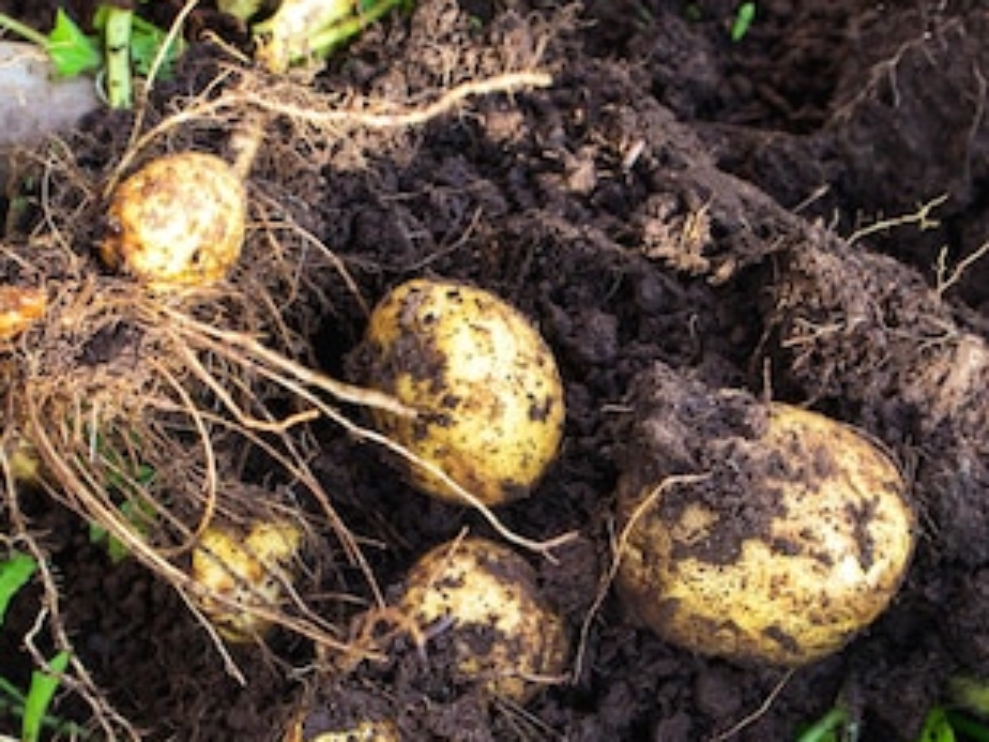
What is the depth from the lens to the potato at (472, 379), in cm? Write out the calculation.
Opposite edges: (455, 280), (455, 502)
Physical size across the view ≈ 6.2 cm
Size in pixels = 502 − 280 = 222 px
Focal length ≈ 1620 px
Depth = focal length × physical size / size in pixels = 1620 × 6.2 / 222 = 45.2 cm
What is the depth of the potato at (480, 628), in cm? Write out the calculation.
Opposite edges: (417, 560), (562, 673)
Physical size across the view ≈ 5.1 cm
Size in pixels = √((562 − 417)² + (673 − 560)²) = 184 px
Depth = focal length × physical size / size in pixels = 1620 × 5.1 / 184 = 44.9 cm
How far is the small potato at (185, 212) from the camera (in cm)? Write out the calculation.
Opposite edges: (104, 220), (248, 220)
Physical size across the view ≈ 4.0 cm
Size in pixels = 248 − 104 = 144 px
Depth = focal length × physical size / size in pixels = 1620 × 4.0 / 144 = 45.0 cm
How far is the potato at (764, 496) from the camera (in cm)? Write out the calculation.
Opposite edges: (749, 393), (749, 665)
Physical size across the view ≈ 7.4 cm
Size in pixels = 665 − 393 = 272 px
Depth = focal length × physical size / size in pixels = 1620 × 7.4 / 272 = 44.1 cm
